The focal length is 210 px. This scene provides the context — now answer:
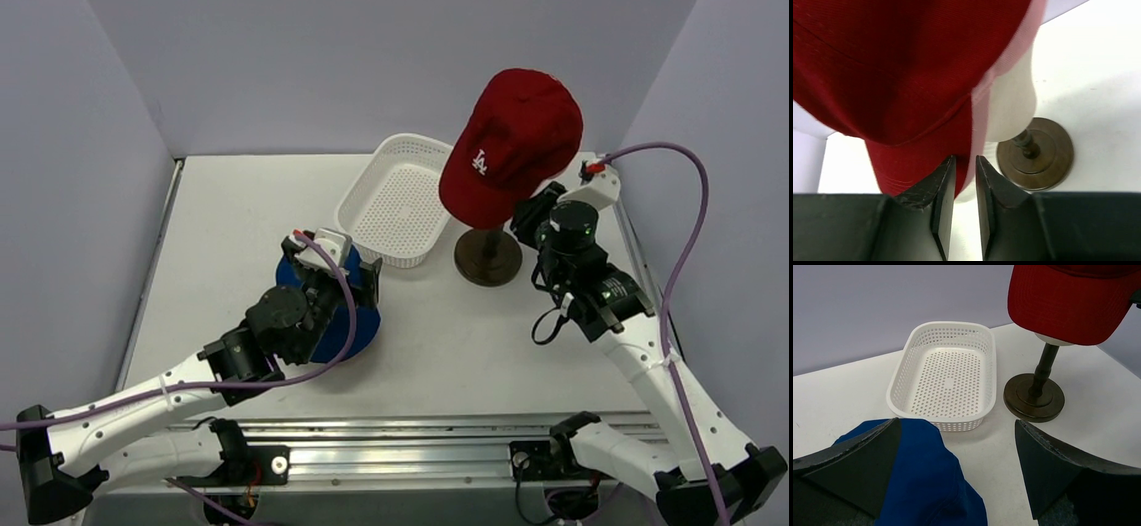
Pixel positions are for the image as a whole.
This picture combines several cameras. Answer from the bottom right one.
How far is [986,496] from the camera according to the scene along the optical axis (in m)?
0.412

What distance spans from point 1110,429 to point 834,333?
75.9cm

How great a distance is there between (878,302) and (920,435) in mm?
483

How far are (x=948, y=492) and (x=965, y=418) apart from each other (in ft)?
0.737

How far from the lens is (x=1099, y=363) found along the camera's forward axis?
65.7cm

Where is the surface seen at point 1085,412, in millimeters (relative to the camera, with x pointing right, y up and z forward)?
(305, -37, 539)

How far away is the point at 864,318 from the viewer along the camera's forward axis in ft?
1.933

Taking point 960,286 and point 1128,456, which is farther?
point 960,286

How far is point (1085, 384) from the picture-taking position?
601mm

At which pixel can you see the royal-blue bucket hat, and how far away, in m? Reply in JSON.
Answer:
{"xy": [929, 482], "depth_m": 0.207}

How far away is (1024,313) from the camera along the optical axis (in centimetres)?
29.0

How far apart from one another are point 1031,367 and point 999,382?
125 millimetres

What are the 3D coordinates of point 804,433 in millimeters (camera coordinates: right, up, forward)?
(-380, -85, 498)

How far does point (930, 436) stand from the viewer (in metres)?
0.245

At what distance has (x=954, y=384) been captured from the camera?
1.945 ft

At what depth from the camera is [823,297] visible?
517 mm

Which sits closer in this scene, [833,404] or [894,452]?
[894,452]
